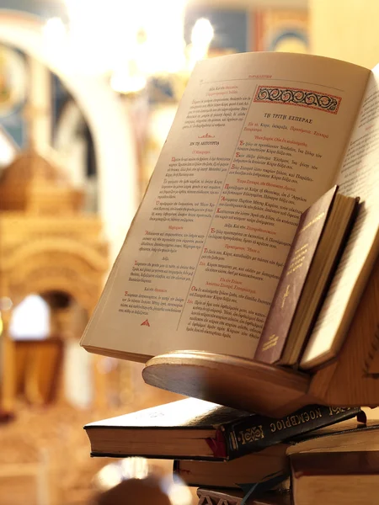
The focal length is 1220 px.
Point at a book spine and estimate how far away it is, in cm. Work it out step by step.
Position in the image: (279, 428)
Edges: (225, 442), (358, 408)
Apparent span = sqrt((358 - 225)^2 + (442 - 408)^2) = 137 px
Real span: about 14.5 cm
Depth = focal length * real span / apparent span = 1220 * 14.5 / 137 = 129.1 cm
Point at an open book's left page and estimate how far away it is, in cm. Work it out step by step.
Position in the image: (226, 204)
Edges: (137, 358), (312, 58)
Apparent span = sqrt((312 - 137)^2 + (358 - 58)^2) = 347 px
Real span: about 38.0 cm
Depth = focal length * real span / apparent span = 1220 * 38.0 / 347 = 133.6 cm
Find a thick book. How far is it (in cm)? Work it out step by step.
Position in the image: (203, 431)
Edges: (89, 438), (360, 411)
Apparent span = sqrt((360 - 89)^2 + (438 - 411)^2) = 272 px
Real span: about 28.8 cm
Depth = focal length * real span / apparent span = 1220 * 28.8 / 272 = 129.2 cm
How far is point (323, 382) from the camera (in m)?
1.226
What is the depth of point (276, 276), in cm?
130.2
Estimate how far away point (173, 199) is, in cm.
135.0
